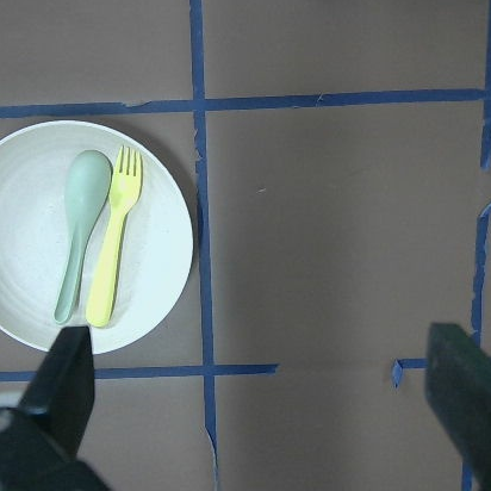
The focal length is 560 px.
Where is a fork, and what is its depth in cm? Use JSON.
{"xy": [128, 169], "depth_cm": 46.0}
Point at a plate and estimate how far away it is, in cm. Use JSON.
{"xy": [8, 217], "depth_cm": 47.9}
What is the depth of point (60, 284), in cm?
49.2
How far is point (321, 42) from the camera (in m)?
0.449
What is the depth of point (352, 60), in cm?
45.1
